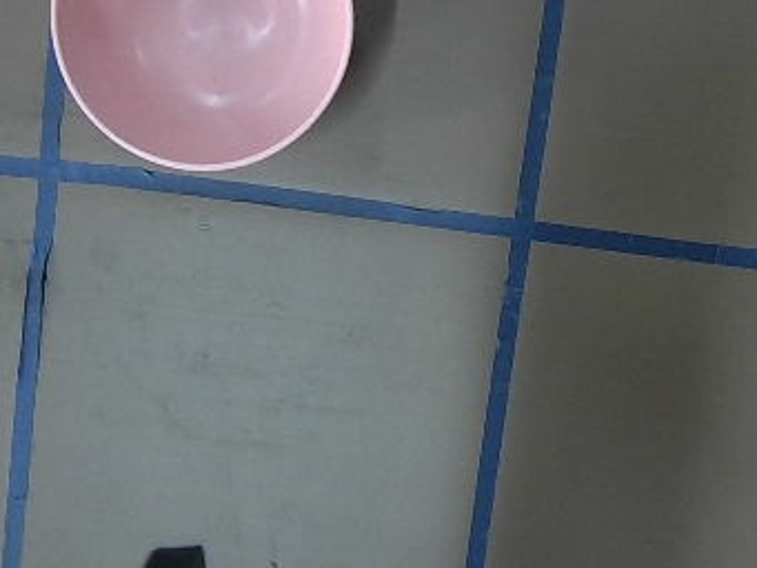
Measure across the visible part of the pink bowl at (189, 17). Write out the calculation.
Actual span ≈ 13.5 cm
Edge pixels: (52, 17), (351, 17)
Span in pixels = 351 - 52 = 299 px
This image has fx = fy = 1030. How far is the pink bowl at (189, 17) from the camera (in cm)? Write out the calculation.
Distance = focal length × actual span / span in pixels = 1030 × 13.5 / 299 = 46.5 cm
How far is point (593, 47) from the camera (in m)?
0.51
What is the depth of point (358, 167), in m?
0.52
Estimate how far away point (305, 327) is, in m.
0.52
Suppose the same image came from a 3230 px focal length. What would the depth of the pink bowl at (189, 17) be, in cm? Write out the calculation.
Distance = focal length × actual span / span in pixels = 3230 × 13.5 / 299 = 145.8 cm
